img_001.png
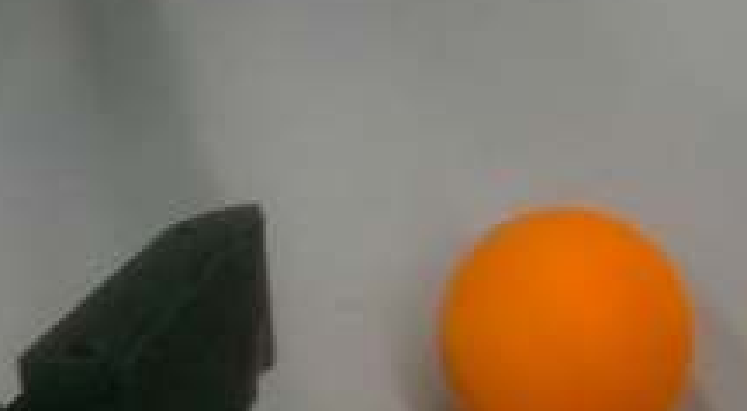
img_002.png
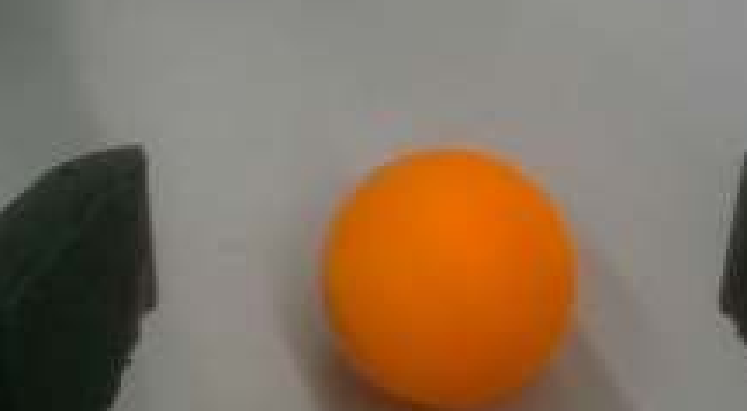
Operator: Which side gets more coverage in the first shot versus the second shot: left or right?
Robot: left
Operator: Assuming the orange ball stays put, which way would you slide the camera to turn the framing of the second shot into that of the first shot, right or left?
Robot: left
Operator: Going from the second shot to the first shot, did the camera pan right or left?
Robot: left
